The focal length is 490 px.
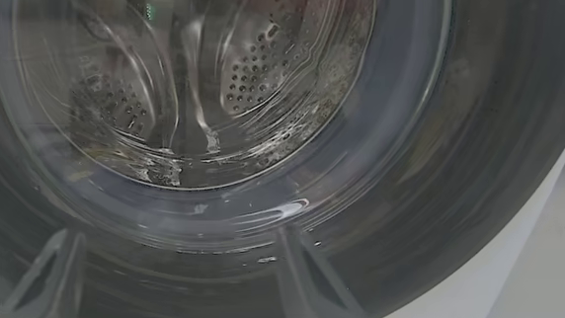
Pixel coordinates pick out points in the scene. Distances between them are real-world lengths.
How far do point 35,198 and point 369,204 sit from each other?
258mm

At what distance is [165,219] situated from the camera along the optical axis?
1.301 ft

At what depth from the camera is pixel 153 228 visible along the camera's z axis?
0.385 meters

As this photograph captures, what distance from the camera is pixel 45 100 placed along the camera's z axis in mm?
333

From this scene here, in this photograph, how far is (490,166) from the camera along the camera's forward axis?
1.259ft

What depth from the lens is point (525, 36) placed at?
1.149 feet

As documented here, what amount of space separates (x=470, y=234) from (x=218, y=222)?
198 mm

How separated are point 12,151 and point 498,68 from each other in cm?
33.9

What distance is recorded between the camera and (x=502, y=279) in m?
0.497

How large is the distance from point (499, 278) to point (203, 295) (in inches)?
11.45

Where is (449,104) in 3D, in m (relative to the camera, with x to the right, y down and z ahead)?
(0.115, -0.037, 0.374)

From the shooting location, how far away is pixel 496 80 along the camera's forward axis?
36.4 cm

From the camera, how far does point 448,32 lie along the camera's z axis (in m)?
0.369

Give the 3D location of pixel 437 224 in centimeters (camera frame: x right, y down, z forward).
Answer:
(11.6, 5.2, 39.6)

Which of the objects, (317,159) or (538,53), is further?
(317,159)

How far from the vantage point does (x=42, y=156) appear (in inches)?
13.38

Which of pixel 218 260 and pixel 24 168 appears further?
pixel 218 260

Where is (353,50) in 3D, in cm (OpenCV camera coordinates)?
(5.3, -8.5, 41.3)

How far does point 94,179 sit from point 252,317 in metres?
0.172

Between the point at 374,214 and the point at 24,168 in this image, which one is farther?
the point at 374,214

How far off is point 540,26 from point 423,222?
15.1cm
